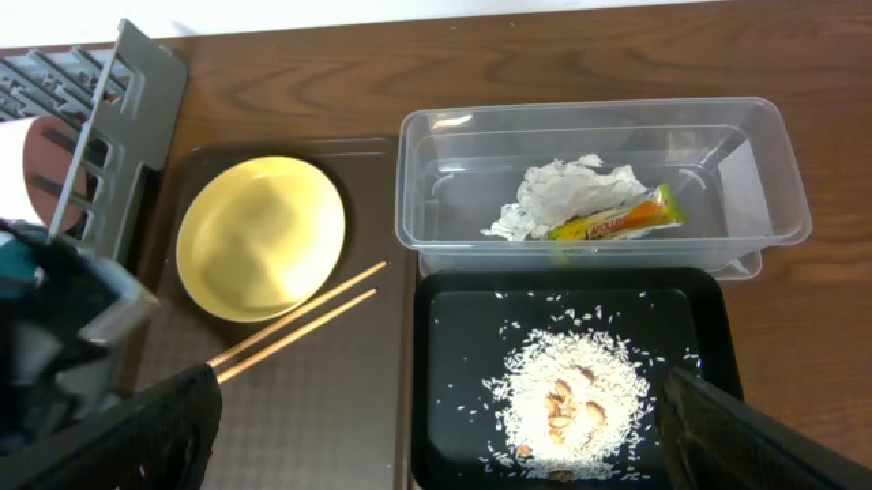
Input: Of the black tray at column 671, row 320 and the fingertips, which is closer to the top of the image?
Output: the black tray at column 671, row 320
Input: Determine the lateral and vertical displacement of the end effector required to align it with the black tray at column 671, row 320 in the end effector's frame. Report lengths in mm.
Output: right by 220, then down by 164
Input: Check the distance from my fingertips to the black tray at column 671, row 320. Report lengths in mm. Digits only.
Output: 387
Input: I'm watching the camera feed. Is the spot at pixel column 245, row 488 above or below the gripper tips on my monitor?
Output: below
